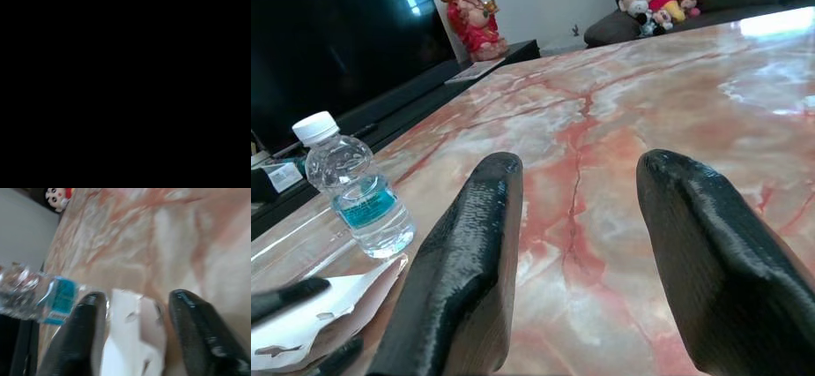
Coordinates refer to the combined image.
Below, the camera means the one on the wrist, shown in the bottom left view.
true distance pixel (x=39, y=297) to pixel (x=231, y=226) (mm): 175
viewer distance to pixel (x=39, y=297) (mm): 188
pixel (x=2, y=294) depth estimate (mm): 175
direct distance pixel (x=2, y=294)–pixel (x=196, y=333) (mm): 175
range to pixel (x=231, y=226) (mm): 125
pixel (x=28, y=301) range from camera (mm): 185
